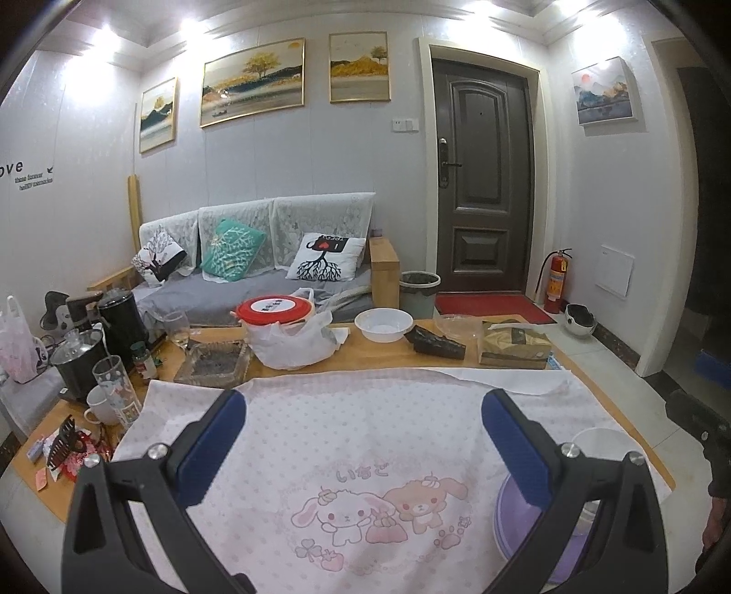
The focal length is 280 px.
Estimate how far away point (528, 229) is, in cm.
201.4
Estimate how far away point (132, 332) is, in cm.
52.3
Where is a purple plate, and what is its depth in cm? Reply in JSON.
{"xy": [514, 520], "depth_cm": 21.8}
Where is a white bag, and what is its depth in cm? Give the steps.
Position in the image: (290, 345)
Endpoints: (294, 323), (302, 366)
Apparent size = √((302 - 294)² + (366 - 323)²) = 44 px
Physical size ≈ 8.9 cm
Distance from the camera = focal length × physical size / apparent size = 280 × 8.9 / 44 = 56.6 cm
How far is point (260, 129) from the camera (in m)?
1.526
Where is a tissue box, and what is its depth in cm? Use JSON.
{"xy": [508, 347], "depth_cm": 51.9}
